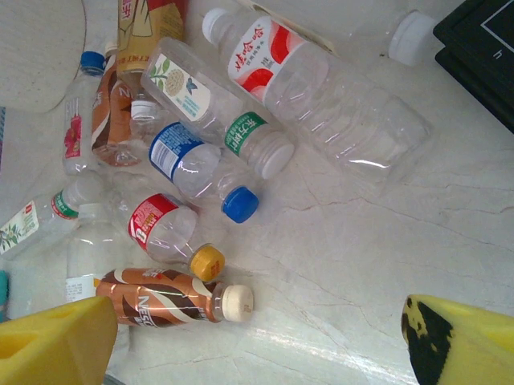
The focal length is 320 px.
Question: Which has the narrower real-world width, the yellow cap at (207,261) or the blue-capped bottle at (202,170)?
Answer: yellow cap

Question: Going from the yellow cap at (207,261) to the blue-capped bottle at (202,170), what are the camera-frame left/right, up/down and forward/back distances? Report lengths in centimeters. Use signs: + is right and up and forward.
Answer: -0.4, +8.1, +0.0

